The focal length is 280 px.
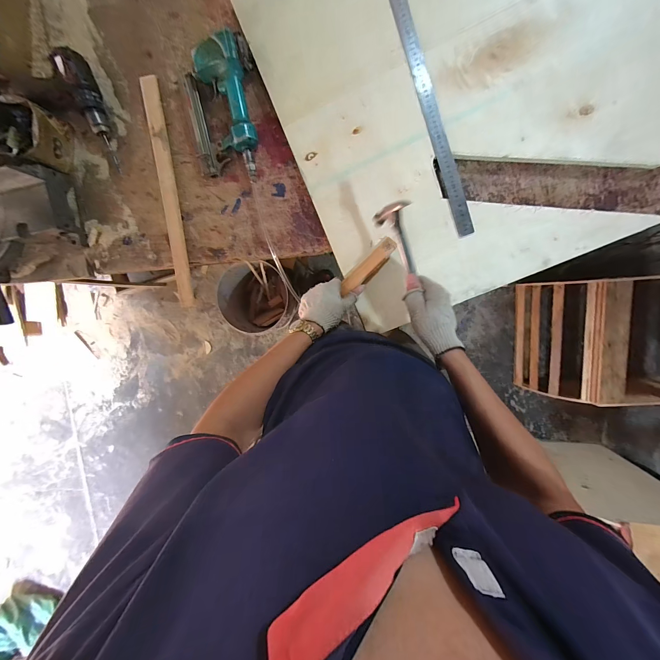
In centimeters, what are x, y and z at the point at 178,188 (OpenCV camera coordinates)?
(-32.5, -30.4, 61.0)

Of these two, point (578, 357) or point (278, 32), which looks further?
point (578, 357)

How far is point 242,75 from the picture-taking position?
545 mm

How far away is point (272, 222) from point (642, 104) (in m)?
0.713

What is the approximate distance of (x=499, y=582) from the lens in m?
0.160

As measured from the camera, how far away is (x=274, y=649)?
12.4 centimetres

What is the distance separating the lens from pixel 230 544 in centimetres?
18.3

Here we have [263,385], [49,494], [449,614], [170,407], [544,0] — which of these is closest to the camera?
[449,614]

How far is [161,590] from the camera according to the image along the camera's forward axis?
0.543 ft

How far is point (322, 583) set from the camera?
14.1cm

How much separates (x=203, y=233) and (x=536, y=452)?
0.714 m

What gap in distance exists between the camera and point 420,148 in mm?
550

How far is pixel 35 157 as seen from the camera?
21.49 inches

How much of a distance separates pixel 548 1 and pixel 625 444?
162.7cm

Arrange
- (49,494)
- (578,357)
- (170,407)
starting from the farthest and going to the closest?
(49,494) > (170,407) > (578,357)

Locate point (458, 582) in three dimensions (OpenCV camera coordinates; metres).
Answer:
(0.073, 0.143, 0.161)

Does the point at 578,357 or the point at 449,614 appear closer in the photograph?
the point at 449,614

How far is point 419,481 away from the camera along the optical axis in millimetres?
221

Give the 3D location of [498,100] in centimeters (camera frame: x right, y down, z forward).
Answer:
(31.2, -42.6, 52.8)

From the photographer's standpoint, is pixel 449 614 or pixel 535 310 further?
pixel 535 310

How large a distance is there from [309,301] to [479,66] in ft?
1.738

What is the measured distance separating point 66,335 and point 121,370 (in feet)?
0.980

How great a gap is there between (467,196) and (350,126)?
0.889 feet
